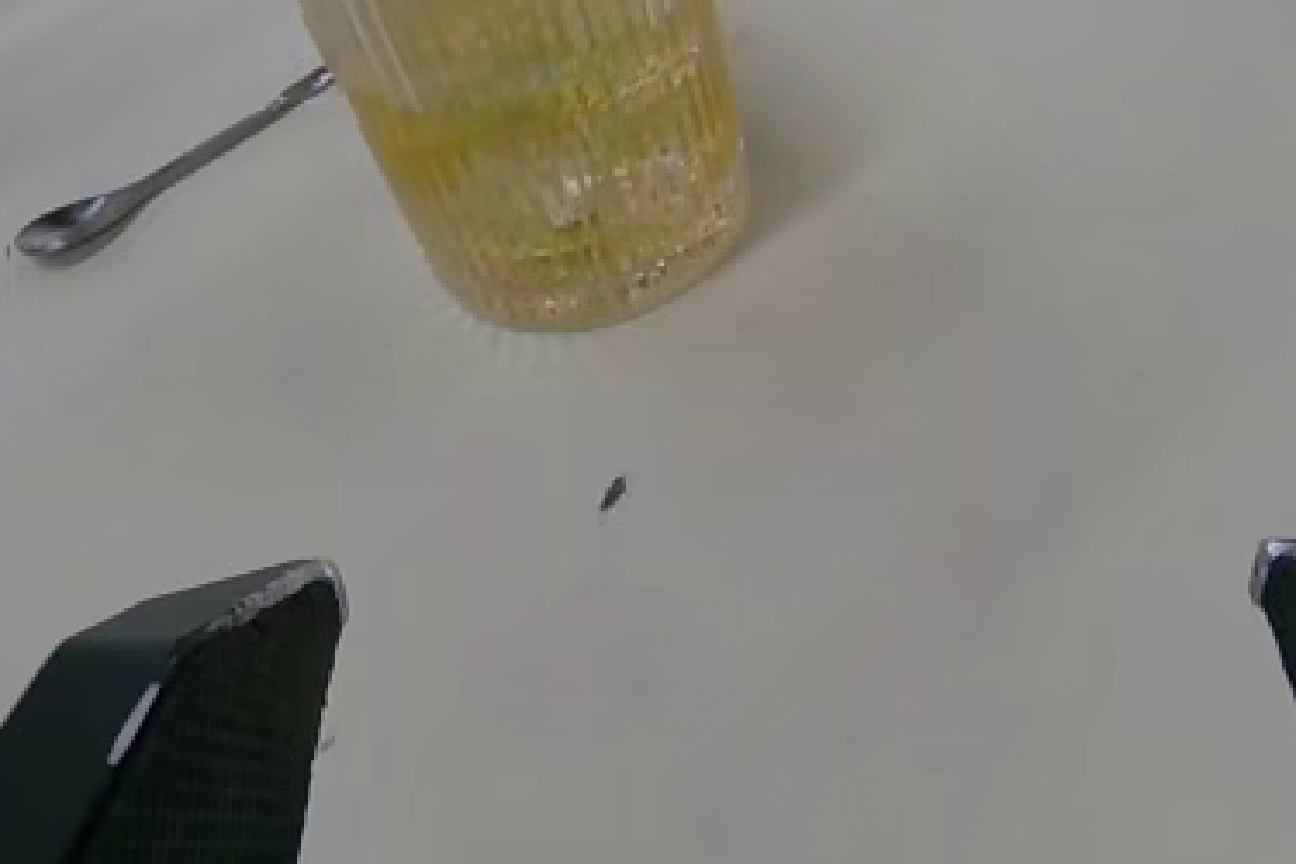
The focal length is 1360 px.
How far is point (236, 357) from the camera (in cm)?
27.0
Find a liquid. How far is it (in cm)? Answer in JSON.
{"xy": [547, 112], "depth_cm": 21.9}
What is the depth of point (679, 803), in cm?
19.9
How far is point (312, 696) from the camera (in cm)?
9.7
